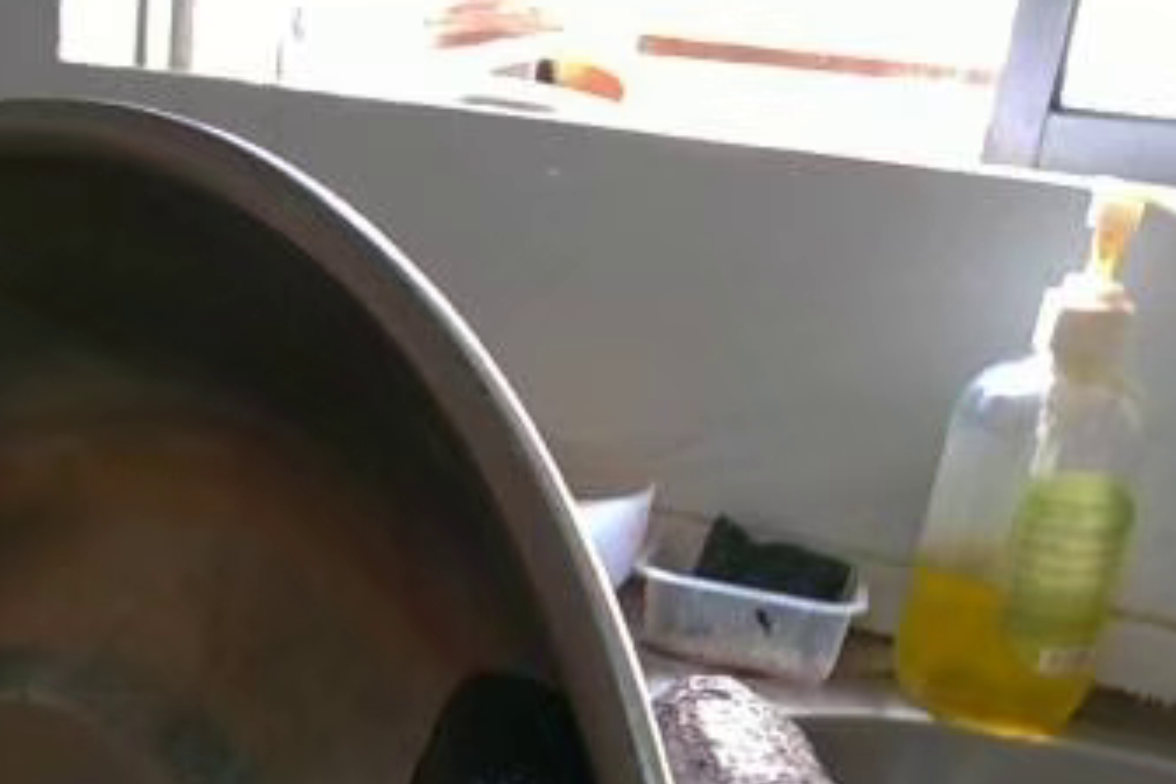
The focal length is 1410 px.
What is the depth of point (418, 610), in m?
0.13
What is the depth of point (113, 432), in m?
0.16
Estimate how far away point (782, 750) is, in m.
0.08
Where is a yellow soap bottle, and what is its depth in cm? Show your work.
Position in the image: (1027, 526)
Edge pixels: (978, 727), (1114, 184)
Size in the image = √((1114 - 978)² + (727 - 184)²) = 560 px
Actual size ≈ 19.5 cm
Depth = focal length × actual size / size in the image = 1410 × 19.5 / 560 = 49.1 cm
